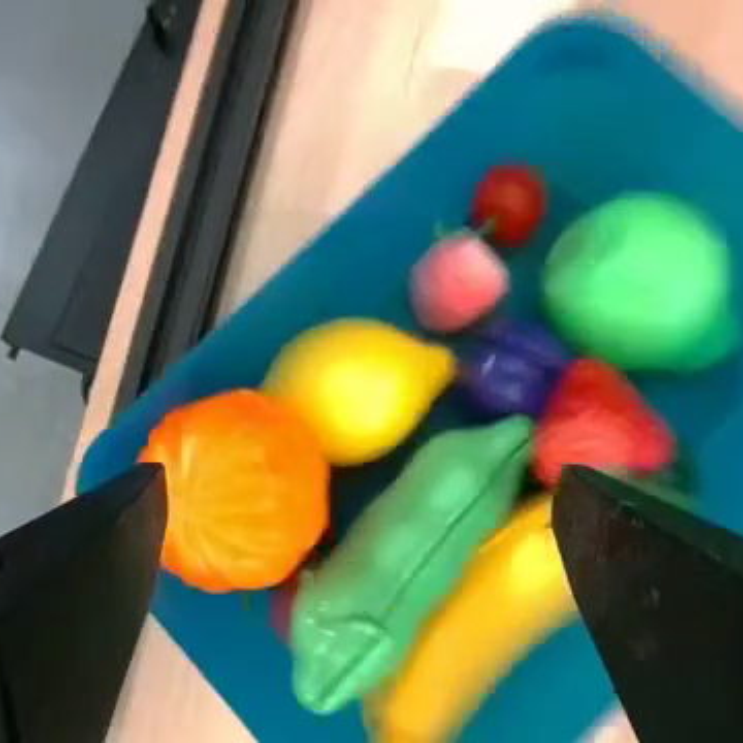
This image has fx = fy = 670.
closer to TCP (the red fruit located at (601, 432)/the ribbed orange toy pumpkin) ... The ribbed orange toy pumpkin
